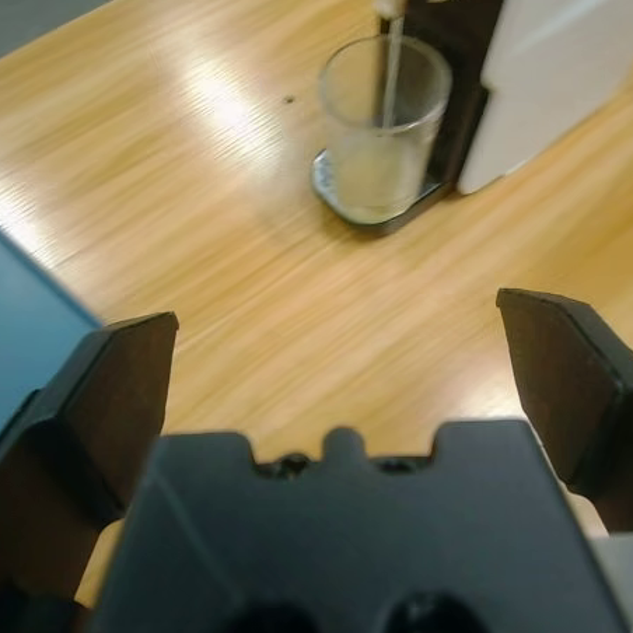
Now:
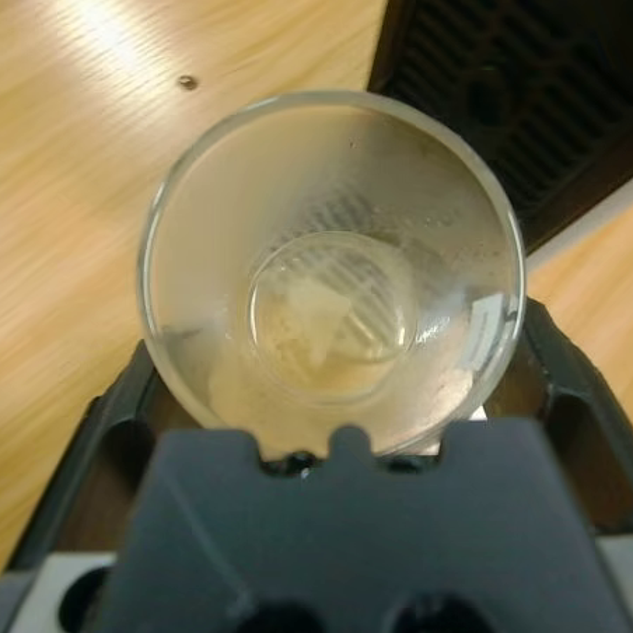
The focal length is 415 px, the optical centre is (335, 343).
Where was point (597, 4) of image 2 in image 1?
[427, 34]
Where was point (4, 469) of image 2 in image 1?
[184, 274]
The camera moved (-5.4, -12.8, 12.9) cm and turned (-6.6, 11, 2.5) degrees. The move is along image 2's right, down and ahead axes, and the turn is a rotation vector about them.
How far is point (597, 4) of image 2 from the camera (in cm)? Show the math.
Match in image 1: (427, 34)
Lens distortion: too large to triangulate
Depth ≈ 8.3 cm
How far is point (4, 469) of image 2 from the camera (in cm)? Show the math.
Match in image 1: (184, 274)
Lens distortion: small
Corrected for the turn = (184, 274) rotated by (6.6, -11, -2.5) degrees = (75, 224)
Shift in y = 224 - 469 = -245 px
Pixels from centre = 224 - 343 = -119 px
Depth = (focal length · move down - pixels from centre · move ahead) / shift = (415 · (-12.8) - (-119) · 12.9) / (-245) = (-5312 - (-1535.1)) / (-245) = -3776.9 / (-245) = 15.4 cm
